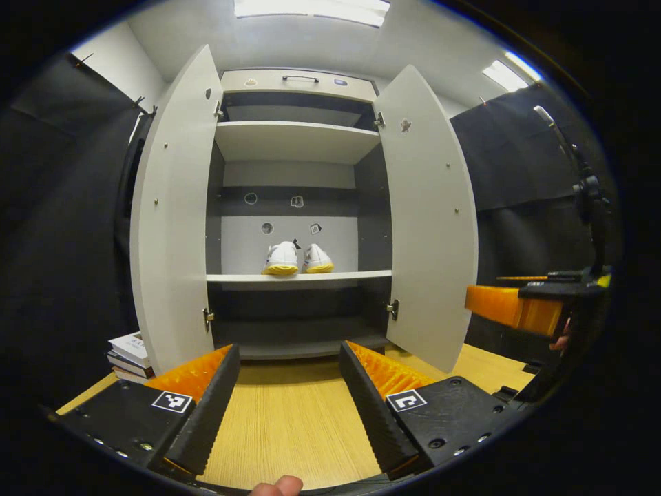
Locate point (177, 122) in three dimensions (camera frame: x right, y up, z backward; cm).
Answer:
(-22.7, 23.0, -22.6)

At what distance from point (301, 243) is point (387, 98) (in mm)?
603

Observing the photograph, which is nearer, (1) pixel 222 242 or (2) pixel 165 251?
(2) pixel 165 251

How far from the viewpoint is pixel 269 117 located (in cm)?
62.9

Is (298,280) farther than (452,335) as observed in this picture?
Yes

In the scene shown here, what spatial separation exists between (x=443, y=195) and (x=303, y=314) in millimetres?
591

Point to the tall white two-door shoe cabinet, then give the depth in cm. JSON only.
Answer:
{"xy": [297, 141], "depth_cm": 58.8}

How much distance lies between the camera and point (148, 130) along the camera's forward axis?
669 mm

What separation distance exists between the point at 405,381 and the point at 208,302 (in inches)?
18.96

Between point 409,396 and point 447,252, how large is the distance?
346mm

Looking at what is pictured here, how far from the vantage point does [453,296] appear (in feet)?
1.117

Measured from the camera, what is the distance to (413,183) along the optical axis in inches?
17.59

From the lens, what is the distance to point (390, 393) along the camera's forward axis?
8.3 cm

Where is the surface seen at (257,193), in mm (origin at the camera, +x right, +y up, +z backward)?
(-244, 214, -696)

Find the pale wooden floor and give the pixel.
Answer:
(283, 427)

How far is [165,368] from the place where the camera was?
0.613ft

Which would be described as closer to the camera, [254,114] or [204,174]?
[204,174]

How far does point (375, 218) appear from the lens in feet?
2.135

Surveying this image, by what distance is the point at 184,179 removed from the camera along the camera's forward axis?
29.5cm
